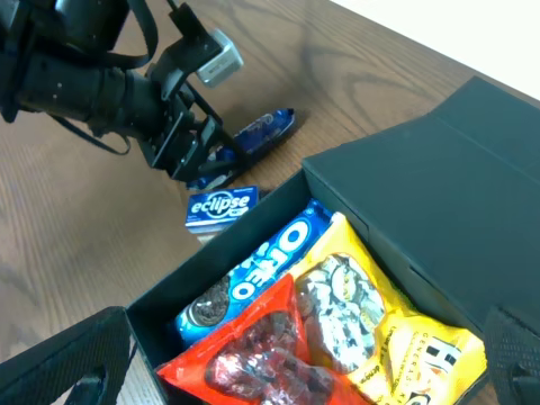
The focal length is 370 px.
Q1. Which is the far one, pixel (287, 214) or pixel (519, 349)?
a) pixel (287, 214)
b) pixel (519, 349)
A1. a

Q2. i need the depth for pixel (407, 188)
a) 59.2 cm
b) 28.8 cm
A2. b

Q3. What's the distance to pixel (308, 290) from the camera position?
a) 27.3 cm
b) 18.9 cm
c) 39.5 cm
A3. a

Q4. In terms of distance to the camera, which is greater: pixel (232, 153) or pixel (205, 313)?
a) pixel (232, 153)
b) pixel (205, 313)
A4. a

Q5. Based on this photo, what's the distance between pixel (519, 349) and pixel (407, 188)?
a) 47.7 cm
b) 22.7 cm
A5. b

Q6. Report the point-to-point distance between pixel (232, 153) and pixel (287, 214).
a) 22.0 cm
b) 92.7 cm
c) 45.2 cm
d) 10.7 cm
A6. d

